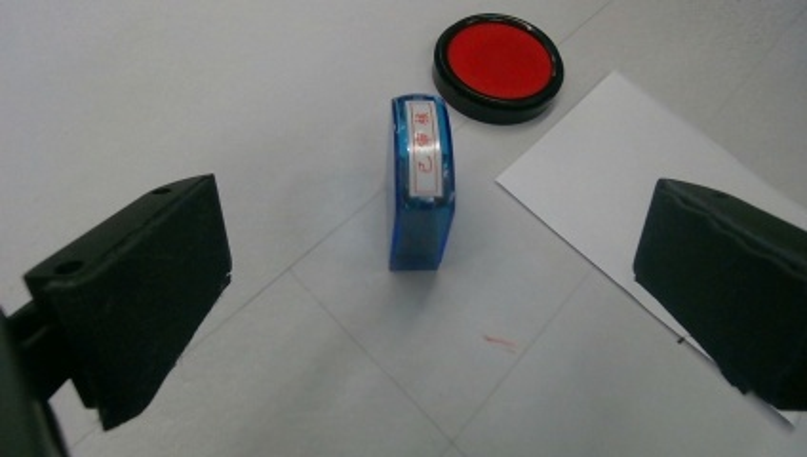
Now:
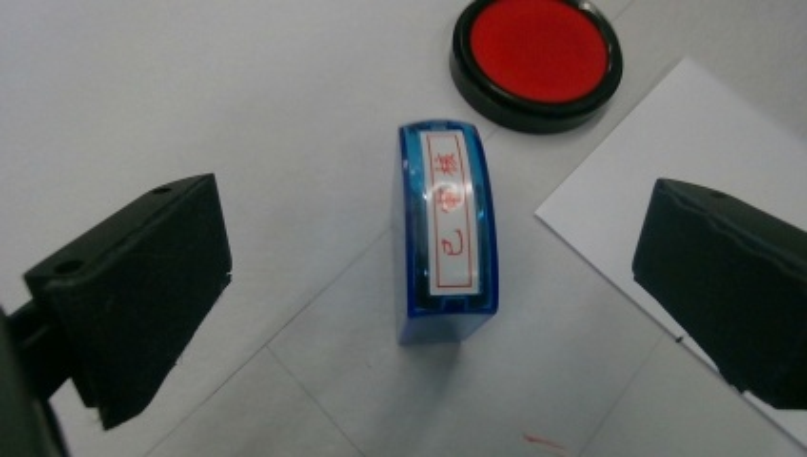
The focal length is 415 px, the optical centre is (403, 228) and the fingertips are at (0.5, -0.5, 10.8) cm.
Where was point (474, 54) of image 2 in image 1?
[450, 64]
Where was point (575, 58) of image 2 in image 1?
[527, 66]
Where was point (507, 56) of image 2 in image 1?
[475, 65]
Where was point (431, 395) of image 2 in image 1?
[414, 306]
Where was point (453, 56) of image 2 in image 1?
[435, 66]
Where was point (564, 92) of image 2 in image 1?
[518, 91]
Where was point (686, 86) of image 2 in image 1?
[615, 92]
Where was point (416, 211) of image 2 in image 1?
[402, 158]
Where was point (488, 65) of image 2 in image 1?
[460, 72]
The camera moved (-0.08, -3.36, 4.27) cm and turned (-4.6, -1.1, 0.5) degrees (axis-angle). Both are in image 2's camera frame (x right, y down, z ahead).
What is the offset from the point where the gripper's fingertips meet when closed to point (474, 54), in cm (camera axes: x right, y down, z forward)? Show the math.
Same point in image 1: (450, 64)
Lens distortion: small
With the camera's turn undone = (450, 64) rotated by (4.6, 1.1, -0.5) degrees = (458, 23)
Shift in y = 23 − 54 = -31 px
Pixels from centre = 23 − 228 = -205 px
Depth = (focal length × move down − pixels from centre × move ahead) / shift = (415 × (-3.36) − (-205) × 4.27) / (-31) = (-1394.4 − (-875.35)) / (-31) = -519.05 / (-31) = 16.7 cm
Right of the camera = (x − centre x) × depth / focal length = (474 − 403) × 16.7 / 415 = 2.9 cm
Down from the camera = (y − centre y) × depth / focal length = (54 − 228) × 16.7 / 415 = -7.0 cm
From the fingertips = (right, down, depth) − fingertips = (2.9, -7.0, 16.7) − (0.5, -0.5, 10.8) = (2.4, -6.5, 5.9) cm
Between the fingers? no
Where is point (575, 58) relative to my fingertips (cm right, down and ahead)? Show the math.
Same point in image 1: (527, 66)
Lens distortion: small
With the camera's turn undone = (527, 66) rotated by (4.6, 1.1, -0.5) degrees = (539, 24)
Shift in x = 539 − 575 = -36 px
Pixels from centre = 539 − 403 = 136 px
Depth = (focal length × move right − pixels from centre × move ahead) / shift = (415 × (-0.08) − 136 × 4.27) / (-36) = (-33.2 − 580.72) / (-36) = -613.92 / (-36) = 17.1 cm
Right of the camera = (x − centre x) × depth / focal length = (575 − 403) × 17.1 / 415 = 7.1 cm
Down from the camera = (y − centre y) × depth / focal length = (58 − 228) × 17.1 / 415 = -7.0 cm
From the fingertips = (right, down, depth) − fingertips = (7.1, -7.0, 17.1) − (0.5, -0.5, 10.8) = (6.6, -6.5, 6.3) cm
Between the fingers? no
